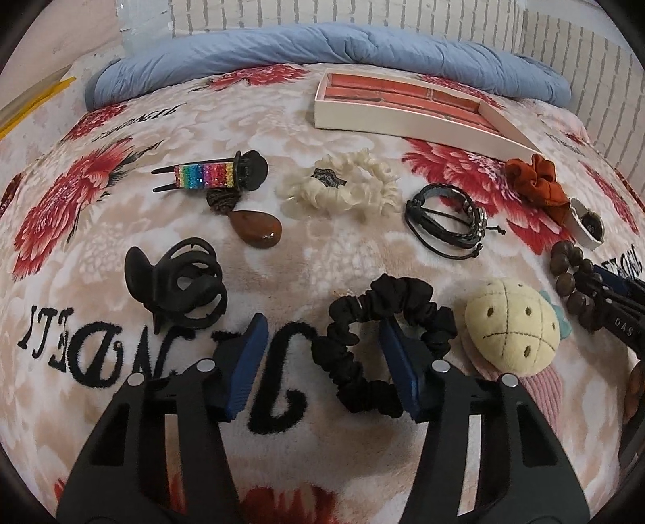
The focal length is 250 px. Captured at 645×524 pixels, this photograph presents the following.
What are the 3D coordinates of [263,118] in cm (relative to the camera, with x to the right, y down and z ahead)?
(-7.1, -16.8, 26.5)

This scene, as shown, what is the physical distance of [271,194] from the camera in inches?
6.99

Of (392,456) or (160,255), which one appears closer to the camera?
(392,456)

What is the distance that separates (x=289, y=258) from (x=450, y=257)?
0.103 meters

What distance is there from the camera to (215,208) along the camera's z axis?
16.4 cm

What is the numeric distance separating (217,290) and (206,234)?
6.2 cm

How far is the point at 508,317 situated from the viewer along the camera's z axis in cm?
8.7

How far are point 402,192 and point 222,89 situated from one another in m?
0.455

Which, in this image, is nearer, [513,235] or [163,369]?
[163,369]

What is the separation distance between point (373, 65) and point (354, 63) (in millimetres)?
60

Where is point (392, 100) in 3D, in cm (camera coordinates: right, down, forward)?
(11.9, -26.4, 34.9)

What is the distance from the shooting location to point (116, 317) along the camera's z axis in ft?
0.373

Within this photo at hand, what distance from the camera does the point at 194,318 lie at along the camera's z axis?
4.55 inches

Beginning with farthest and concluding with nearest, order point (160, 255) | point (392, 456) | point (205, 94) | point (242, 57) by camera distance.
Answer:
1. point (242, 57)
2. point (205, 94)
3. point (160, 255)
4. point (392, 456)

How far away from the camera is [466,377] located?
64 millimetres

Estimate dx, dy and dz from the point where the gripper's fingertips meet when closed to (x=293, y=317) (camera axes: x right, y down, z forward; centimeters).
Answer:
(-1.4, -0.4, -0.7)

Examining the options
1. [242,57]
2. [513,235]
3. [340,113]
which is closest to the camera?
[513,235]

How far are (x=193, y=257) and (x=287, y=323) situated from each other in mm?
58

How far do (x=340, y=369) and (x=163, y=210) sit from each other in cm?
17.7

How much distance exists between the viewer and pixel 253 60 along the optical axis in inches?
21.00

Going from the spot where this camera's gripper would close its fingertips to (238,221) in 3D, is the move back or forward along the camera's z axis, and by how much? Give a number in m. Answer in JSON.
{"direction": "forward", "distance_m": 0.023}

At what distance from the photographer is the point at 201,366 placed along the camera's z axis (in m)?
0.071

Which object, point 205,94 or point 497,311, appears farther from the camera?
point 205,94

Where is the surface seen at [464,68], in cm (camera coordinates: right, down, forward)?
(48.1, -63.7, 55.6)

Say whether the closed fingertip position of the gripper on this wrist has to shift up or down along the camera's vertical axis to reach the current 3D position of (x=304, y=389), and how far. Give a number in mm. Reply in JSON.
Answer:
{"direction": "down", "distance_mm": 25}

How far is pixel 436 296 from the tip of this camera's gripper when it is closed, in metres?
0.067

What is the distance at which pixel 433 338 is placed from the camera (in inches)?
4.00
